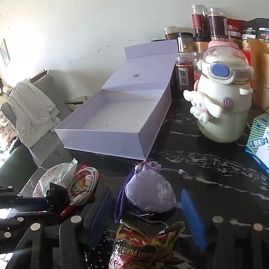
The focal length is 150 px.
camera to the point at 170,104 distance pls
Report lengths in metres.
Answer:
About 0.394 m.
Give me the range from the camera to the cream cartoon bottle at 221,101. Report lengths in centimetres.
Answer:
That's 17.7 cm.
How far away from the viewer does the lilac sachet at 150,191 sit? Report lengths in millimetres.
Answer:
Close to 107 mm.
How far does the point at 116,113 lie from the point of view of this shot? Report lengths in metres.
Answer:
Around 0.408 m.
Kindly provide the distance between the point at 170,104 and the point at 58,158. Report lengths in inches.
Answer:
~13.0 in
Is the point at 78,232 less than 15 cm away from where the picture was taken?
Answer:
Yes
